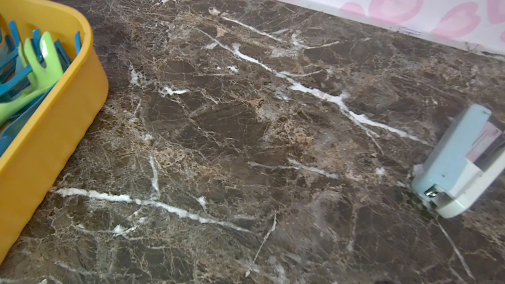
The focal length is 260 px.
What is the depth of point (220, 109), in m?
0.27
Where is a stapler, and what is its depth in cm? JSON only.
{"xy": [461, 167], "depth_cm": 21.7}
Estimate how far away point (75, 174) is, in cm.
23.9
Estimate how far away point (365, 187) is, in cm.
23.8
